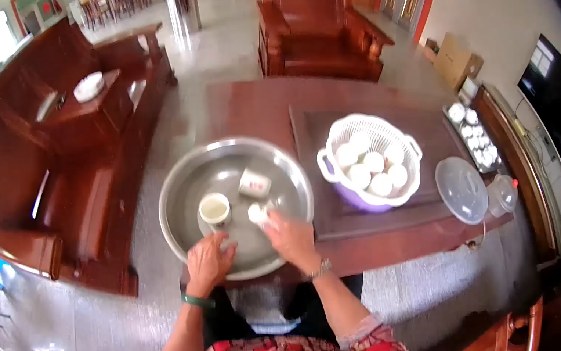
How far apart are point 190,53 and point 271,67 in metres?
1.363

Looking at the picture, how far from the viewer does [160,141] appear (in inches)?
54.19

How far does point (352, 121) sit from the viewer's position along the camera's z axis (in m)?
0.594

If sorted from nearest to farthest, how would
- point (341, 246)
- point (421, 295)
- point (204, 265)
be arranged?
point (204, 265), point (341, 246), point (421, 295)

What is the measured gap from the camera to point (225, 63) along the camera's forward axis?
77.34 inches

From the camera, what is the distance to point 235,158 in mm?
568

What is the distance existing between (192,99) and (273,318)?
1.559 m

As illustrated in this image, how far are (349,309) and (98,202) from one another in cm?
96.8

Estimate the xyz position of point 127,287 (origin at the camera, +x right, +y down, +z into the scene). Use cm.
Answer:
(-72.1, 54.7, 81.0)

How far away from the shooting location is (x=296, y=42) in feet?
3.973

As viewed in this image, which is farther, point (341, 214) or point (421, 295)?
point (421, 295)

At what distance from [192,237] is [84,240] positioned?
0.565 metres

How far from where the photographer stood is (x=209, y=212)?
490 mm

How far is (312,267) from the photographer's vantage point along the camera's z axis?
1.257ft

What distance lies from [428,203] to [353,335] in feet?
1.676

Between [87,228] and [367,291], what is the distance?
1274 millimetres

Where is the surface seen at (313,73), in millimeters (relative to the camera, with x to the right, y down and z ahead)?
(227, -656, 1346)

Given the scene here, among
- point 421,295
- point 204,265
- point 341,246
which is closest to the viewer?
point 204,265

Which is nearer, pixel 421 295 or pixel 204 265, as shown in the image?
pixel 204 265

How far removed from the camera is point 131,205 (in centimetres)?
97.0

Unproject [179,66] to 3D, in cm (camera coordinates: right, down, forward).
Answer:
(-97.1, -108.6, 188.3)

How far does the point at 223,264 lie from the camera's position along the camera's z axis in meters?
0.381
